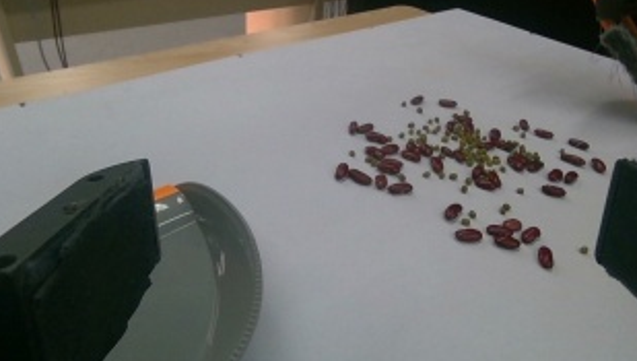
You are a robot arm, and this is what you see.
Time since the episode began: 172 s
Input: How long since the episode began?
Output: 172 seconds
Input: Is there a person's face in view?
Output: No, there isn't.
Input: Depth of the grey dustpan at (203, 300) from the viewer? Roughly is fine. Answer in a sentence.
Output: That's 20 centimeters.
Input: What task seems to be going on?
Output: A robot seems to be clearing up scattered items from a white surface.
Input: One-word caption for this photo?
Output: Beans
